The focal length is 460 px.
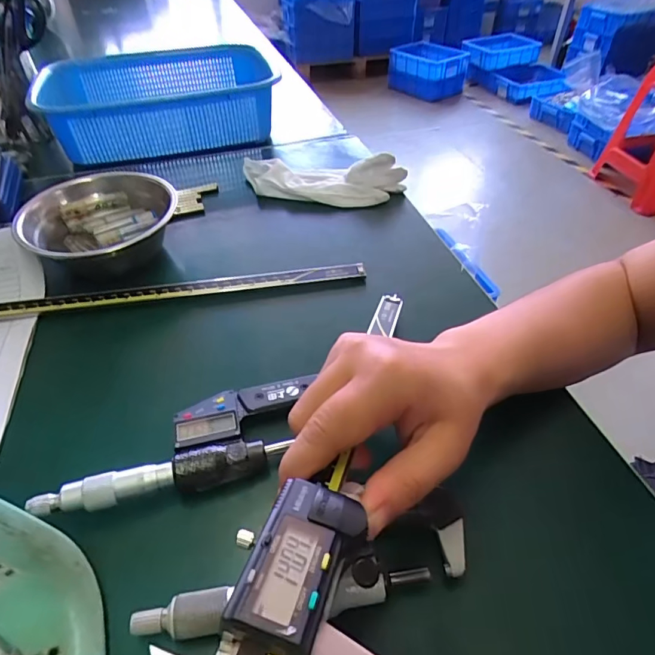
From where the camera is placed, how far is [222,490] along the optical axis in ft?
0.886

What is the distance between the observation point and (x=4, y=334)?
34.6cm

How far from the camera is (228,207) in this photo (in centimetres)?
48.7

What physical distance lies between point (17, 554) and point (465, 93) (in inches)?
114.41

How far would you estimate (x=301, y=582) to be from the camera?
15.3 cm

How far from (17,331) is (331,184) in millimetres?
312

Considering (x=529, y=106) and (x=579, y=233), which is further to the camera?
(x=529, y=106)

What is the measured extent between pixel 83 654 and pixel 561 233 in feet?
6.459

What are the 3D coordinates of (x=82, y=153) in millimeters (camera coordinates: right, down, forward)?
(-270, -192, 513)

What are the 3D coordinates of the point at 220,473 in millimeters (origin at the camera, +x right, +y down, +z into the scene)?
(-61, 83, 262)

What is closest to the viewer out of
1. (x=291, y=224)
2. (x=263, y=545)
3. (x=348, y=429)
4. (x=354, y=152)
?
(x=263, y=545)

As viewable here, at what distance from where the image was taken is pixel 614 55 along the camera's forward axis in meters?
2.174

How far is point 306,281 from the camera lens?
1.281ft

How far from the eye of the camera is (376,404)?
0.644 feet

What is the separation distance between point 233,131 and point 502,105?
92.61 inches

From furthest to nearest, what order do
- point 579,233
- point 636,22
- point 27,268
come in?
point 636,22 > point 579,233 > point 27,268

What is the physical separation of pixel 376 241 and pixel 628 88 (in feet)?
7.462

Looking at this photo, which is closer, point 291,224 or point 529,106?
point 291,224

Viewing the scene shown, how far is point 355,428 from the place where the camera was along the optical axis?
0.196 metres

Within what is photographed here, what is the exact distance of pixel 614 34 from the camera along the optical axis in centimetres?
215.4

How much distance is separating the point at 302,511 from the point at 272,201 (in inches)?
14.86

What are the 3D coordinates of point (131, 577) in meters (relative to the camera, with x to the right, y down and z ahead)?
(-0.102, 0.130, 0.242)
